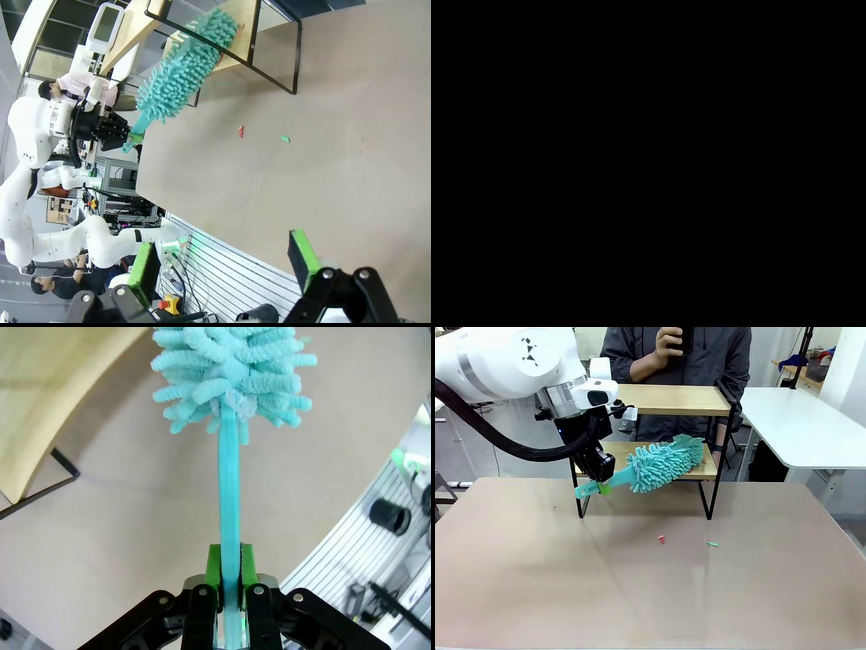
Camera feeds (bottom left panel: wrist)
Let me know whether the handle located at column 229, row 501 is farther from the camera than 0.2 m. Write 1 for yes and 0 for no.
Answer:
0
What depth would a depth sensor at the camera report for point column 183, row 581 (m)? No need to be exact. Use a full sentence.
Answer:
The camera's distance to point column 183, row 581 comes out to 0.39 m.
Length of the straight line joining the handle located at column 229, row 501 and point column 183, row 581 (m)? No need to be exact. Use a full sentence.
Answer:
The actual distance between the handle located at column 229, row 501 and point column 183, row 581 is close to 0.31 m.
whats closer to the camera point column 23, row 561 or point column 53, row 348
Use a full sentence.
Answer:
In the depth comparison of point column 23, row 561 and point column 53, row 348, the closer one is point column 53, row 348.
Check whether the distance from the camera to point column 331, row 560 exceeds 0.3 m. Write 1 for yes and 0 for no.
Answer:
1
